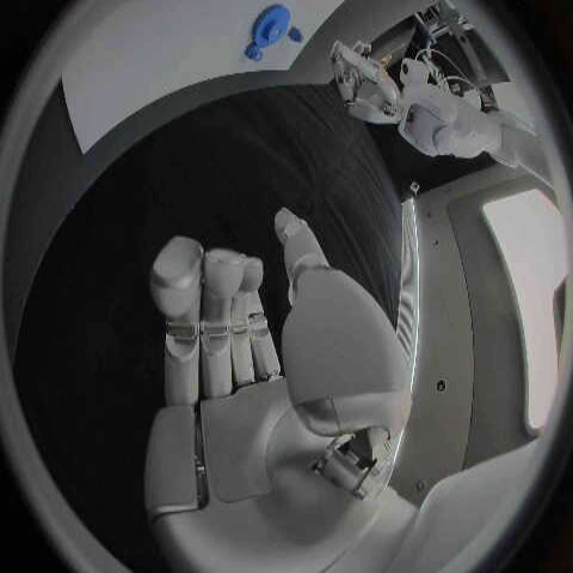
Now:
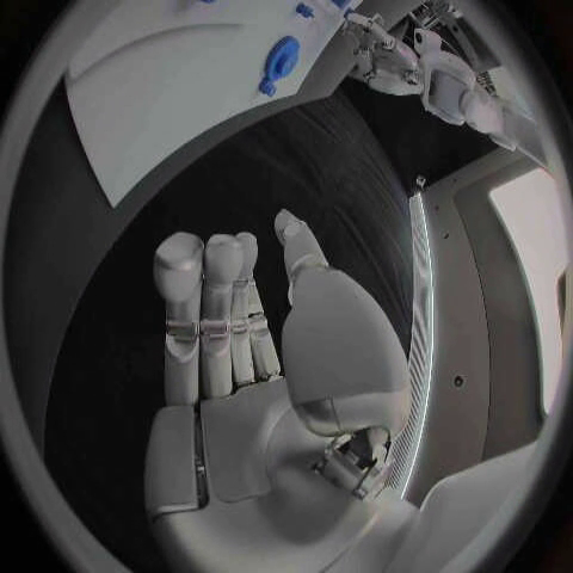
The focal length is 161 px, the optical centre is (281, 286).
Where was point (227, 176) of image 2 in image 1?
[215, 154]
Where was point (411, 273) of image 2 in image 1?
[398, 275]
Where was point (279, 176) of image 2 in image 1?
[270, 161]
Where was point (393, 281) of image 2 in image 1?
[380, 280]
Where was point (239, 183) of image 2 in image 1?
[227, 163]
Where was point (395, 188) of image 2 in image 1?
[388, 190]
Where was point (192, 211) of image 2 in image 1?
[176, 187]
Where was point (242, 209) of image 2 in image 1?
[228, 189]
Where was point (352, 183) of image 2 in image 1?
[345, 178]
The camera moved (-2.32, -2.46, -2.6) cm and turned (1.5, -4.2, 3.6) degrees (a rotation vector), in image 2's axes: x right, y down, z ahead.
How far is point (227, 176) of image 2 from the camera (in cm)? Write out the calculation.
Same point in image 1: (215, 154)
Lens distortion: too large to triangulate
Depth by eye ~ 58.3 cm
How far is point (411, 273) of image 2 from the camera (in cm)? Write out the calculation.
Same point in image 1: (398, 275)
Lens distortion: too large to triangulate
Depth by eye ~ 144.4 cm
